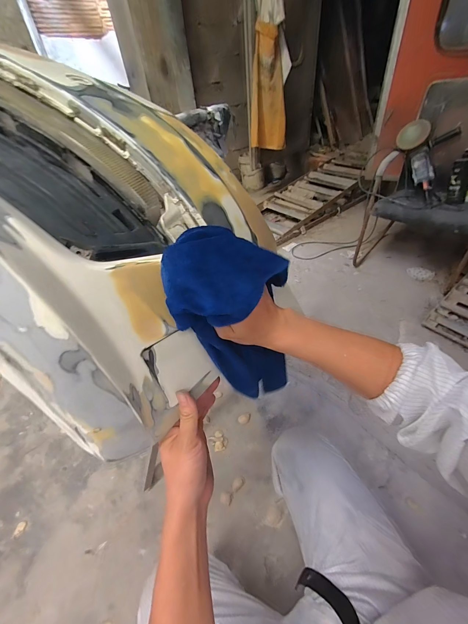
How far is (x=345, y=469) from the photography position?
0.613 metres

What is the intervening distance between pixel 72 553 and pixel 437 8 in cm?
289.9

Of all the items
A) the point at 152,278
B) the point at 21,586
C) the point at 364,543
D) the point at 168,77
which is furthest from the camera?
the point at 168,77

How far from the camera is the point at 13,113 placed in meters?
0.292

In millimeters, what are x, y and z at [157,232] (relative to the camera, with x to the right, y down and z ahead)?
(-90, -93, 314)

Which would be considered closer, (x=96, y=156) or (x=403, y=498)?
(x=96, y=156)

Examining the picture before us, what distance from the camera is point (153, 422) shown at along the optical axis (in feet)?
0.989

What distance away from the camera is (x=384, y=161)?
143.4cm

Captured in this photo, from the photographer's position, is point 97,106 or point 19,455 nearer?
point 97,106

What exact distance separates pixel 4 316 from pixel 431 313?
1.608 metres

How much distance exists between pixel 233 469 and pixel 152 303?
865 millimetres

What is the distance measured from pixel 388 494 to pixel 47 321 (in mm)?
1037

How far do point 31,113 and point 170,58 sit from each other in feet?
8.169

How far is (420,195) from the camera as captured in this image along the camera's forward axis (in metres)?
1.447

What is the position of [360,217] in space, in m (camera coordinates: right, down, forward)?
(1.001, -0.748, 2.123)

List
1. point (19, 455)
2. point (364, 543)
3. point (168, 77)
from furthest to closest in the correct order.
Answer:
point (168, 77) → point (19, 455) → point (364, 543)

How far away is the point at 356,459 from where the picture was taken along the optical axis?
0.938 meters

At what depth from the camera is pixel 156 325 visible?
287 mm

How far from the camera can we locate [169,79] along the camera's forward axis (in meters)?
2.102

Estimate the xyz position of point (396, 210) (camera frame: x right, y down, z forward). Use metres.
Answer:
(0.832, -0.518, 1.369)

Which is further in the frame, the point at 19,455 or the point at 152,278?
the point at 19,455

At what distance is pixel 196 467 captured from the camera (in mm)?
306

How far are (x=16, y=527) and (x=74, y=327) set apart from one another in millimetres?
1051
